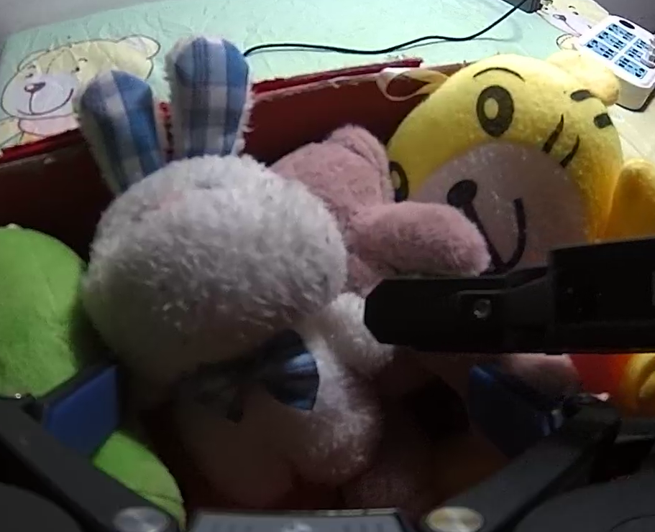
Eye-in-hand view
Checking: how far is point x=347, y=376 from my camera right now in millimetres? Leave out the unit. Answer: 172
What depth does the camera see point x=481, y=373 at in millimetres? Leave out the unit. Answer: 129
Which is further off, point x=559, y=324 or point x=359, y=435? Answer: point x=359, y=435
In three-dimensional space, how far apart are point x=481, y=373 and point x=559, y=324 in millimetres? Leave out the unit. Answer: 40
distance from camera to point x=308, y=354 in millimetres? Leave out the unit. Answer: 160
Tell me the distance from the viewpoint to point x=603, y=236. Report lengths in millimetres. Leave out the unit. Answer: 181
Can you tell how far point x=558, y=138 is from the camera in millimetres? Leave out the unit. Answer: 177
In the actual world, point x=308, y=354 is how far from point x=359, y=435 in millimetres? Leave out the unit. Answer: 36
